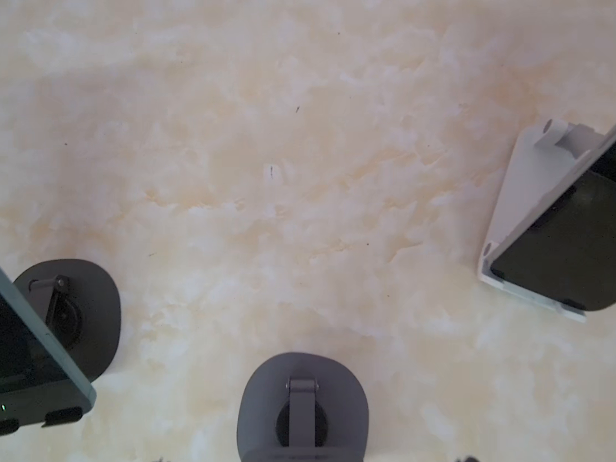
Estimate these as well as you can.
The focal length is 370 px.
Point (345, 95) is at a depth of 283mm.
Point (345, 95) lies at a distance from the grey phone stand at pixel (303, 415) of about 209mm.
The grey phone stand at pixel (303, 415) lies at roughly 216mm from the camera.
When point (57, 460) and point (144, 100) are compared by distance to the camera, the closer is point (57, 460).
Looking at point (203, 166) and point (139, 389), what sits nearer the lens is point (139, 389).
In camera coordinates, point (477, 56) has a depth of 289mm.
